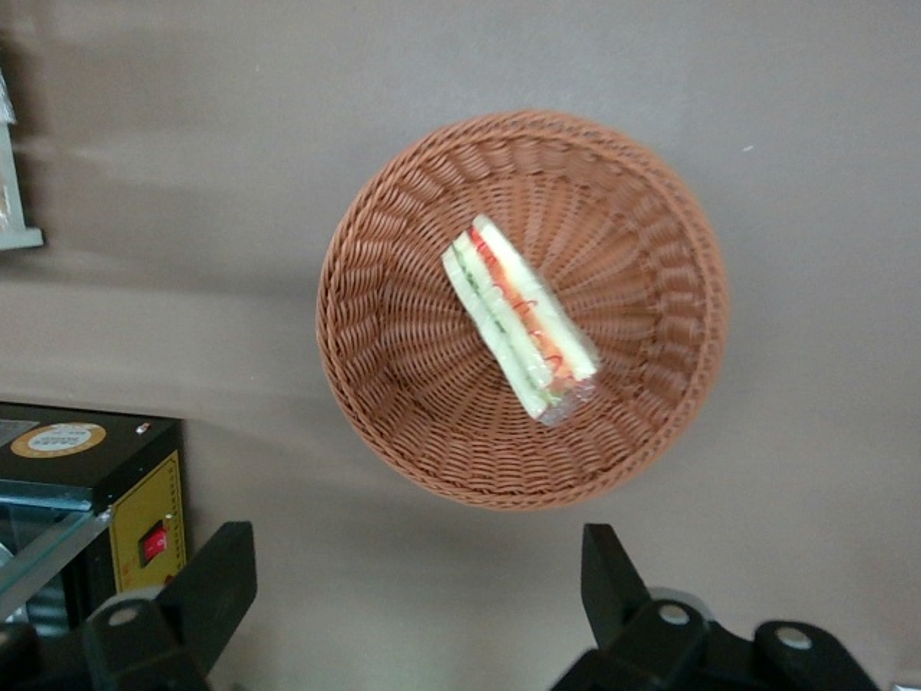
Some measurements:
fingers to the basket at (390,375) how far
No need to be exact. Reply in plain English.
=> That's about 30 cm.
